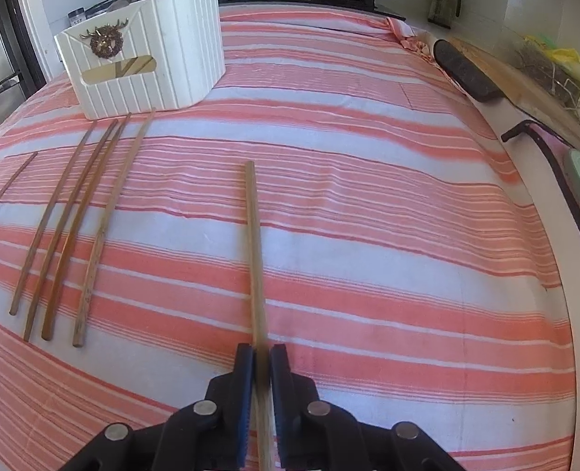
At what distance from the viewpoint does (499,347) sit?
12.4cm

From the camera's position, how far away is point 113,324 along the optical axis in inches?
4.86

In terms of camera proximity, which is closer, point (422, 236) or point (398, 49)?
point (422, 236)

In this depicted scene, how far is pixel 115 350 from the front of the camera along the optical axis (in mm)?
115

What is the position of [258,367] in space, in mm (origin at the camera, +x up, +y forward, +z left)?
(-58, 117, 13)

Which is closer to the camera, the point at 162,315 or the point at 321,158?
the point at 162,315

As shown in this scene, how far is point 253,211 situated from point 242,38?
44.2 cm

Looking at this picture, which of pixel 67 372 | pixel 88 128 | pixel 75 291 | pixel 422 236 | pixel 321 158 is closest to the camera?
pixel 67 372

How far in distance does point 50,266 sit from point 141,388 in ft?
0.366

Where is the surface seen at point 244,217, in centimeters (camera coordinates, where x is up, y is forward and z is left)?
(1.1, 17.1, 2.7)

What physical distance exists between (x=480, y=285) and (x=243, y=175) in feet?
0.565

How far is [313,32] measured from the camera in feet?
1.565

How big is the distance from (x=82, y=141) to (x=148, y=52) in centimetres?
11.4

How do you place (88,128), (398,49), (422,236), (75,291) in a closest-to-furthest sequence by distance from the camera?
(75,291) < (422,236) < (88,128) < (398,49)

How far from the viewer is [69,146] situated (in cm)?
22.9

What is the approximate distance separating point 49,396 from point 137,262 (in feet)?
0.312

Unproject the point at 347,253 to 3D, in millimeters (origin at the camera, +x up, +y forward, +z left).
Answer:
(-10, 157, -32)

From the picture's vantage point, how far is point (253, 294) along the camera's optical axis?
0.458ft

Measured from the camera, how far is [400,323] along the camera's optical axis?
0.133 metres

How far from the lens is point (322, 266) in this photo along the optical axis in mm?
152

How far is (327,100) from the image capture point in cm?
26.6

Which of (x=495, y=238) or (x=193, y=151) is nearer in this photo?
(x=495, y=238)

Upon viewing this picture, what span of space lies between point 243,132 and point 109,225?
129 mm
